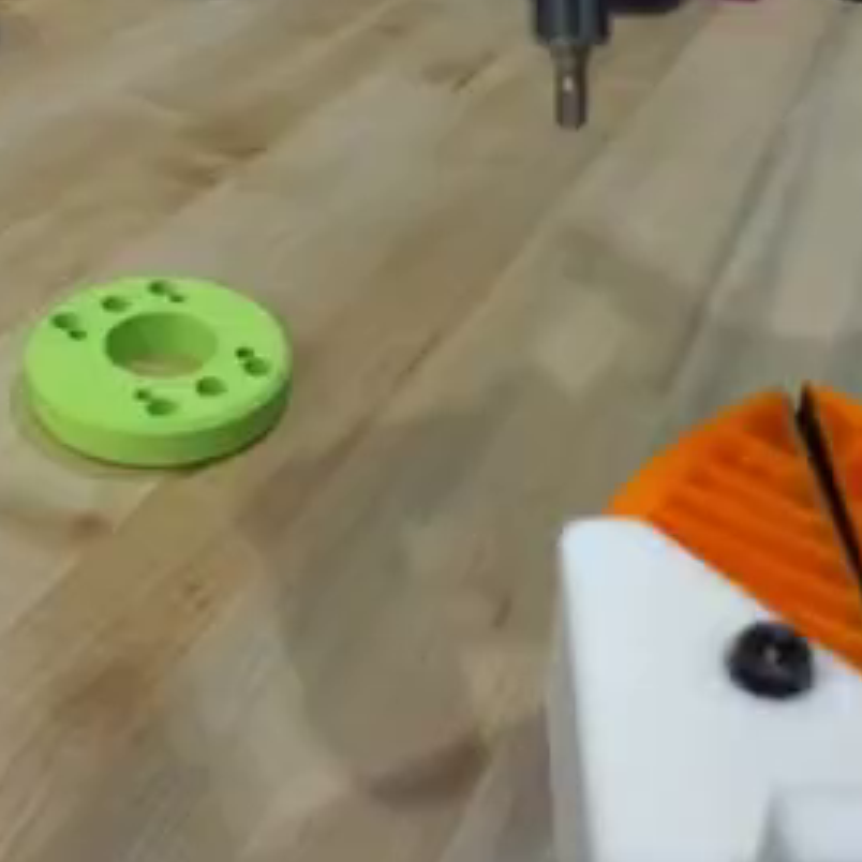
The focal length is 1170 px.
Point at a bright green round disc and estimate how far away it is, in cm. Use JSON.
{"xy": [155, 355], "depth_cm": 42.3}
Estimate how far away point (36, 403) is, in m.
0.38
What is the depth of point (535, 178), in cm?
59.5
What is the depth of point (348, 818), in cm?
30.1
